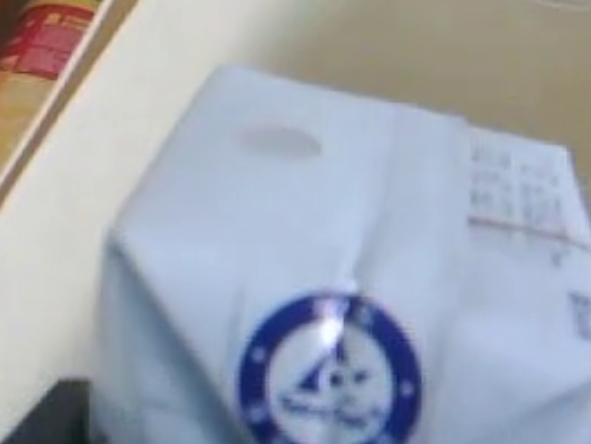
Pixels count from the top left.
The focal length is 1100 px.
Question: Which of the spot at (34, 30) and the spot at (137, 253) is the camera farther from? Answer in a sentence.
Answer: It's the spot at (34, 30).

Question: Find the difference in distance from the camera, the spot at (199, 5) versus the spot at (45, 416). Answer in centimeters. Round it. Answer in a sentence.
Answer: Depth difference is 24 cm.

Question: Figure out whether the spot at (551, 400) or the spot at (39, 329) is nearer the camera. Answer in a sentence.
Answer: The closer one is the spot at (551, 400).

